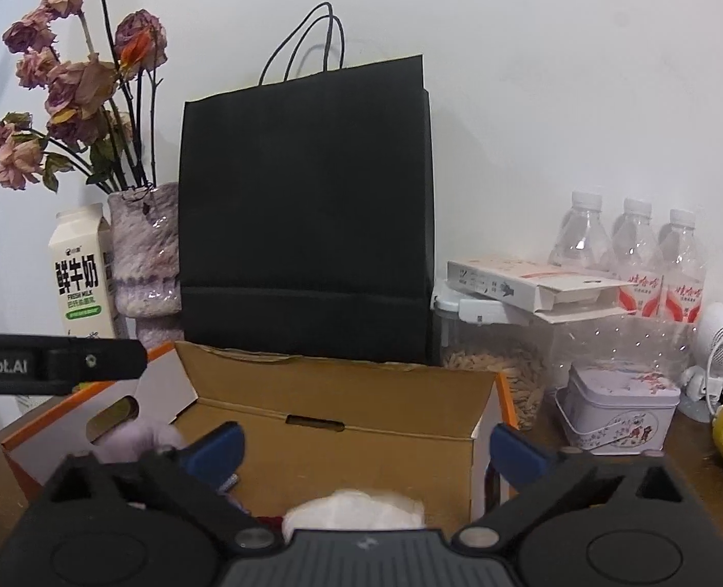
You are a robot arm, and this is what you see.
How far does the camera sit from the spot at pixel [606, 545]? The estimated depth of the spot at pixel [606, 545] from the camera is 4.2 cm.
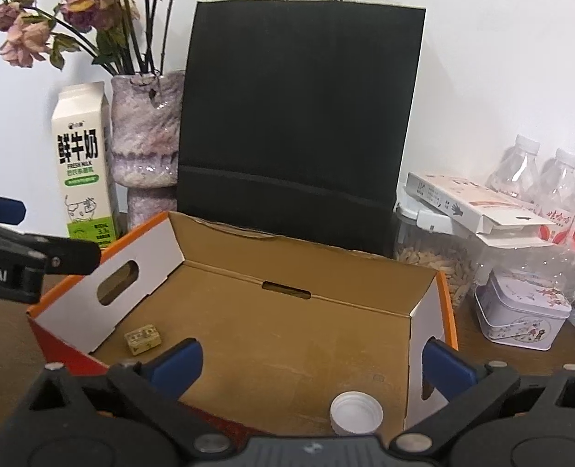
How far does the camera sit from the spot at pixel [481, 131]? The estimated depth of the spot at pixel [481, 131] from the camera is 37.5 cm.
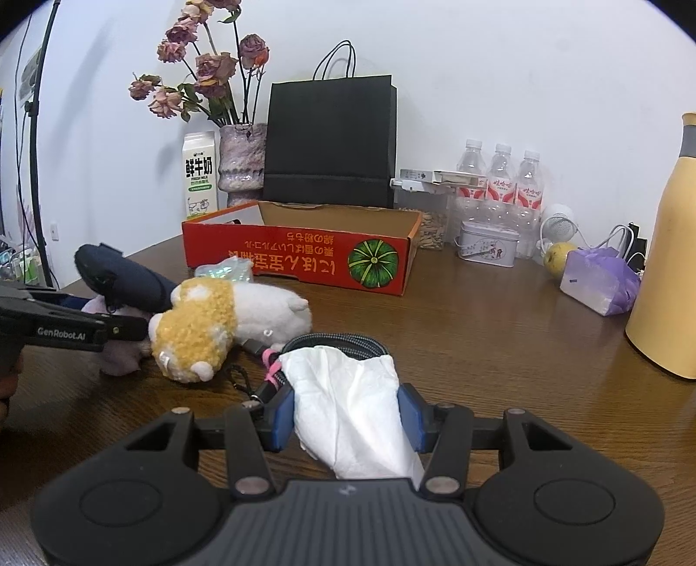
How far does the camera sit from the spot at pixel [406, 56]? The estimated depth of the spot at pixel [406, 56] from the camera is 51.6 cm.
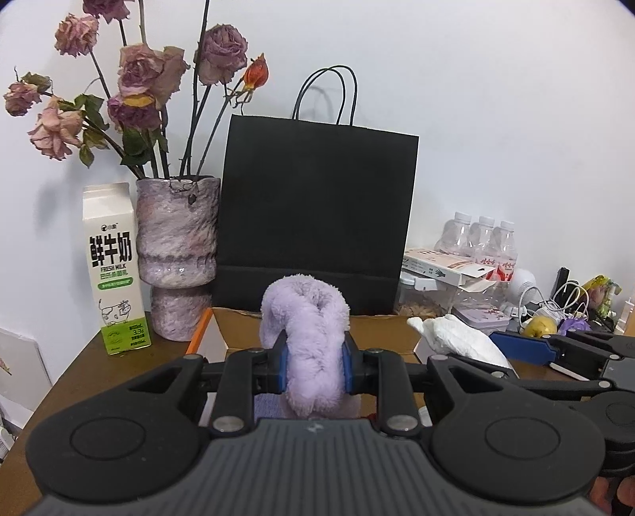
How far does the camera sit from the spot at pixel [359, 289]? The estimated depth of the spot at pixel [359, 289] from the camera is 41.1 cm.
